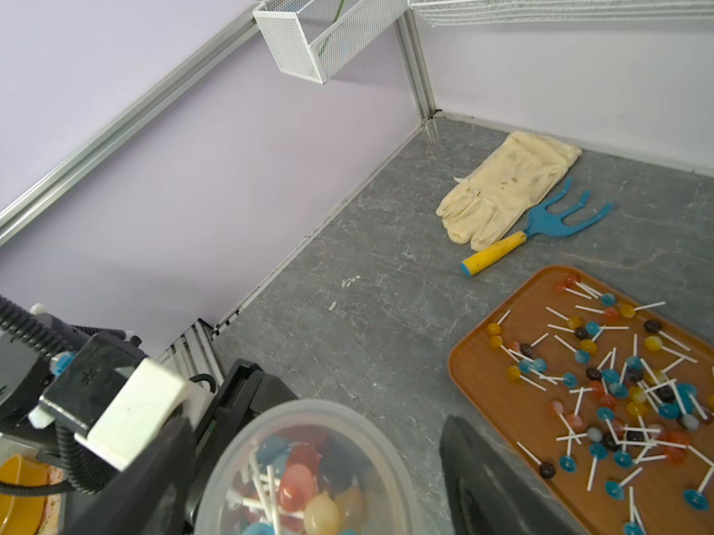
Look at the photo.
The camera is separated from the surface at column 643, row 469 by 0.389 meters.
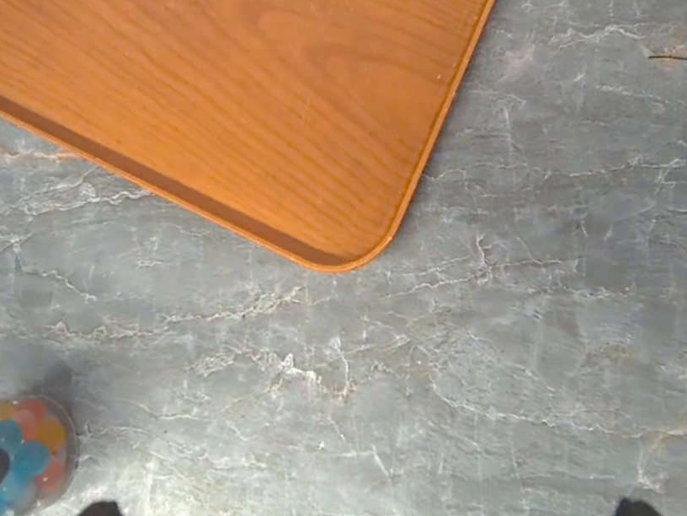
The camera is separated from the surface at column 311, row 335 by 0.294 meters.
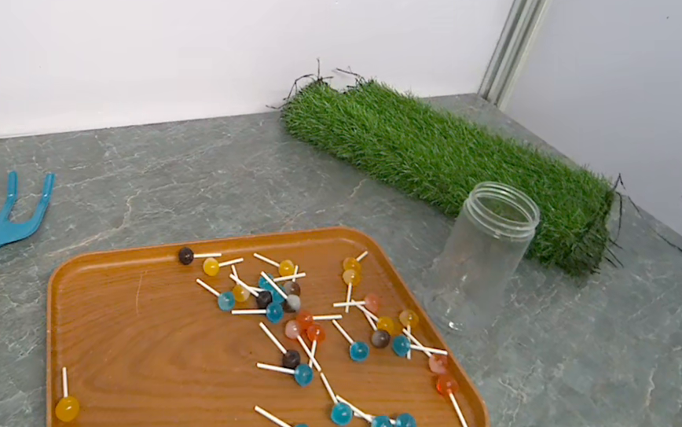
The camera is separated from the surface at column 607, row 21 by 0.808 meters.
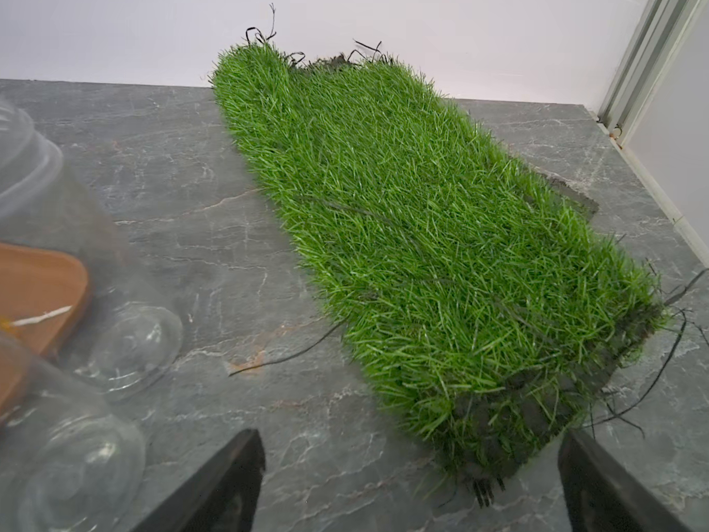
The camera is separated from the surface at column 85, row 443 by 0.180 meters.
